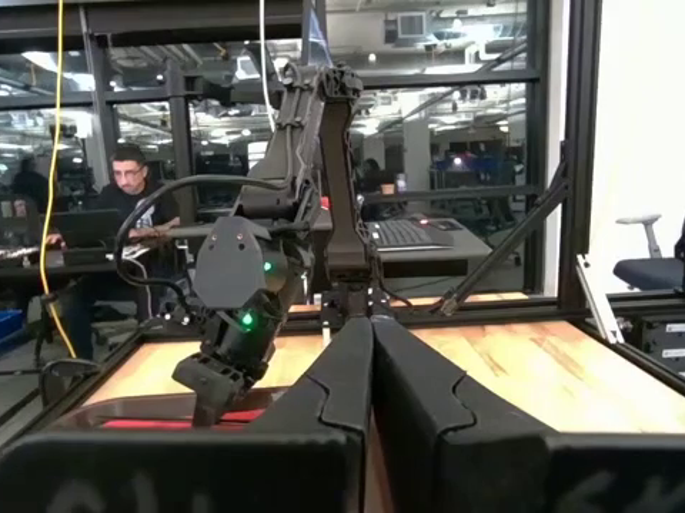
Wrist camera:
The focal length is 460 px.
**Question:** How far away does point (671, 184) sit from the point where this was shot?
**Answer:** Around 118 in

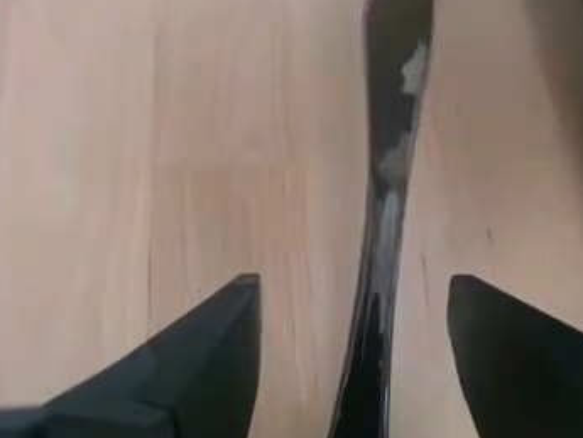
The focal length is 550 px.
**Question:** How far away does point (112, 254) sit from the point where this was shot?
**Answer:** Around 6 in

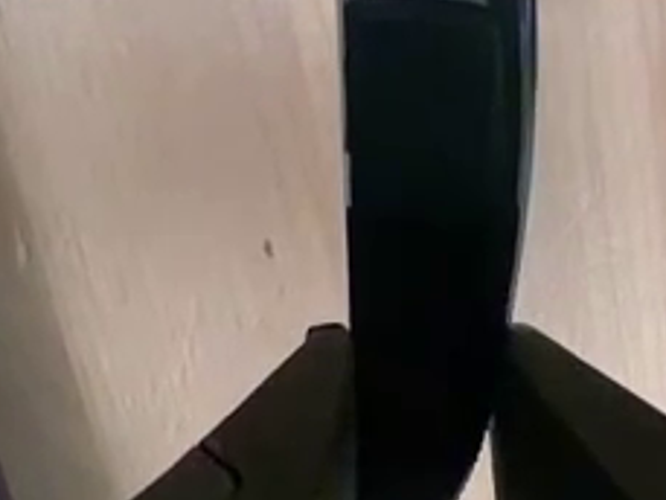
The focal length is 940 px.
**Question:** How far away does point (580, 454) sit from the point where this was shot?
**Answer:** Around 3 in

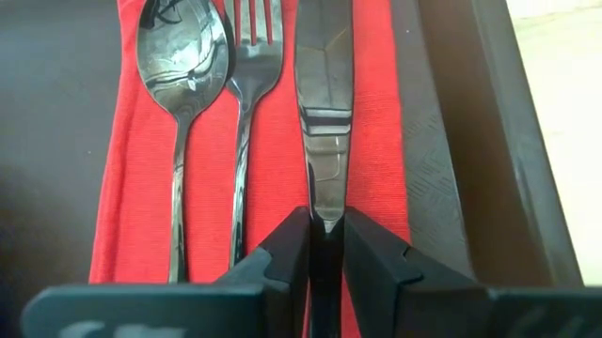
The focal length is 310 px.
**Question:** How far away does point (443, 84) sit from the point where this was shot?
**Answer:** Around 4 in

